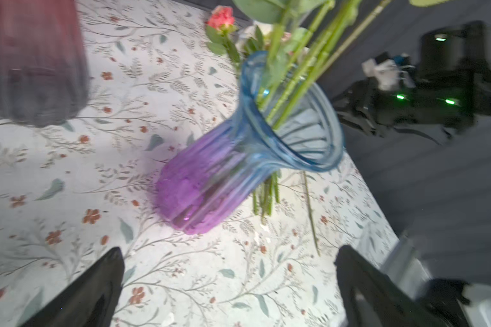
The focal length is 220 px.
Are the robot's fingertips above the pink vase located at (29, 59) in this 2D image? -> No.
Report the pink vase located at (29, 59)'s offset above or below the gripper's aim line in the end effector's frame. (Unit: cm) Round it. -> 6 centimetres up.
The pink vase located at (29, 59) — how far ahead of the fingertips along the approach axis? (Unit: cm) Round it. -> 14 centimetres.
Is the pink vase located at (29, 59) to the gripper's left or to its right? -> Left.
